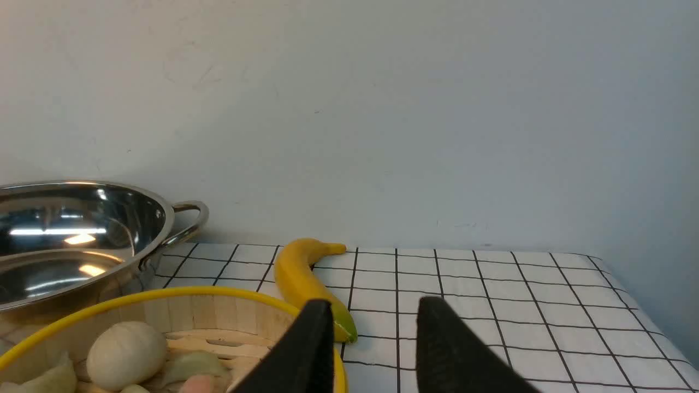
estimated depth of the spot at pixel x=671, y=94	52.3 cm
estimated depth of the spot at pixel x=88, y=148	56.0 cm
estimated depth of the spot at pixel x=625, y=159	55.4 cm
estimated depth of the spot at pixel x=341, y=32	50.2 cm
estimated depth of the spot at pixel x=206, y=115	54.2 cm
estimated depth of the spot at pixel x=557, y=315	48.2 cm
